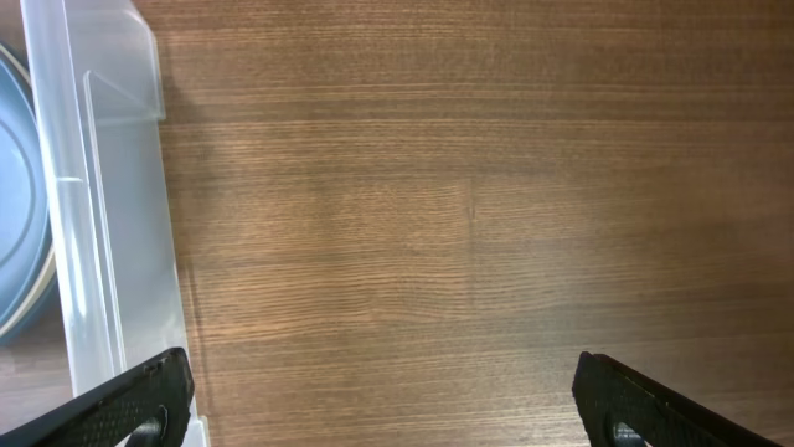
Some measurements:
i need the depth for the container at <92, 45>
approx. 7 inches

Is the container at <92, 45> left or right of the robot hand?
left

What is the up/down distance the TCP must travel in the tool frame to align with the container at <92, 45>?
3 inches up

